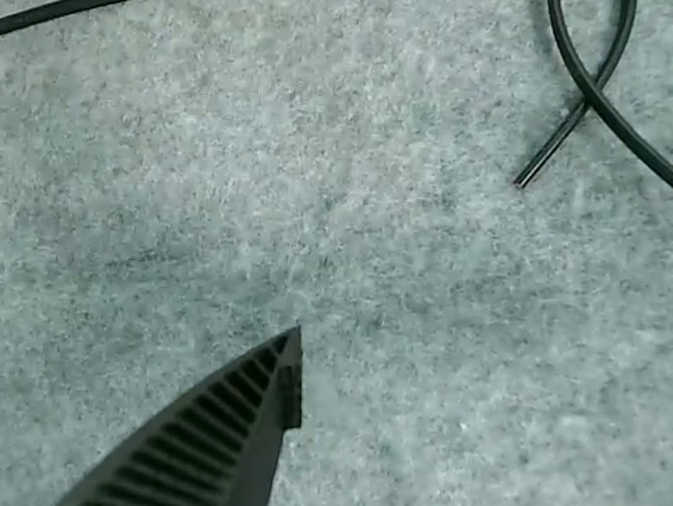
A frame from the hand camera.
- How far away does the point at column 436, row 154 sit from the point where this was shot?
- 18.4 centimeters
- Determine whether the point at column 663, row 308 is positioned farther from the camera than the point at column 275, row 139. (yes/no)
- no
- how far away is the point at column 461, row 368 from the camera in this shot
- 17.2 centimeters
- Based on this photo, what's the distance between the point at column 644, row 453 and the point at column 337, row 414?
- 7.9 centimeters
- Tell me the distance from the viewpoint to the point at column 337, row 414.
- 17.8 centimeters
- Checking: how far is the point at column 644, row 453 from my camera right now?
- 16.0 centimeters
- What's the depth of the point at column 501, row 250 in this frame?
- 17.5 centimeters
